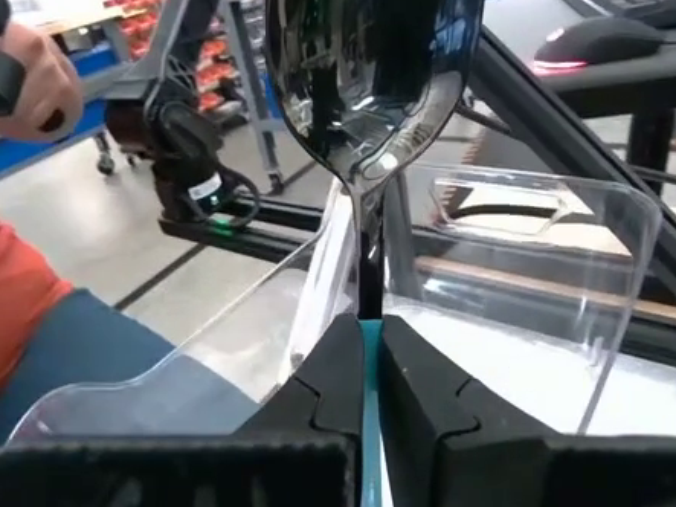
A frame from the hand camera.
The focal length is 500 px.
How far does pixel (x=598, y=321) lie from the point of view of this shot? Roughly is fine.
Looks like 0.30m.
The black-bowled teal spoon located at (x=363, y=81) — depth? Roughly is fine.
The camera is 0.10m from the black-bowled teal spoon located at (x=363, y=81).
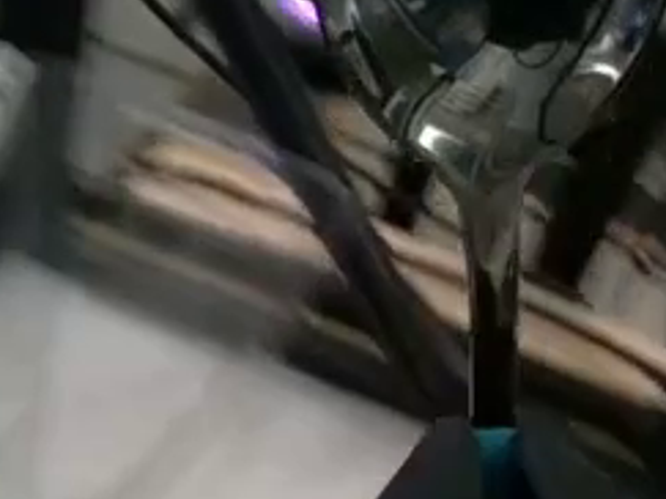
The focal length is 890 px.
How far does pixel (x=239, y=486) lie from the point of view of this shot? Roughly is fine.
Looks like 0.37m.
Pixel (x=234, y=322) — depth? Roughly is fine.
The camera is 0.45m from pixel (x=234, y=322).
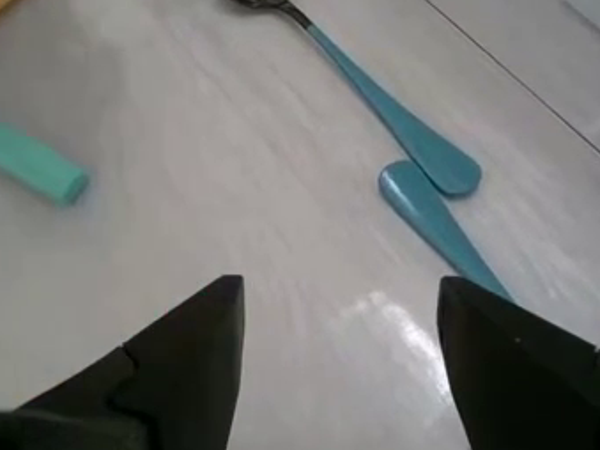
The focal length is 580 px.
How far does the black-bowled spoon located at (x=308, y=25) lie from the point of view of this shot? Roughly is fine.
Looks like 0.28m.
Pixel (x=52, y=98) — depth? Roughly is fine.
The camera is 0.29m from pixel (x=52, y=98).
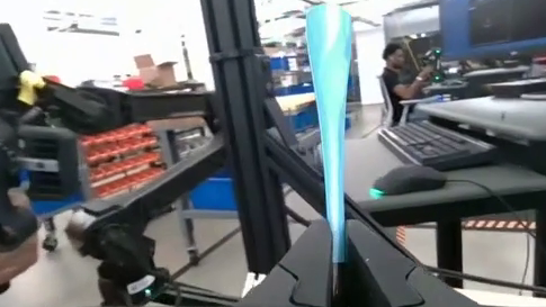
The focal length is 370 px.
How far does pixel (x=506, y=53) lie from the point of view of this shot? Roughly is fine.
Looks like 0.85m.
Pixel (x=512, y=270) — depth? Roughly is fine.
The camera is 1.81m from pixel (x=512, y=270).
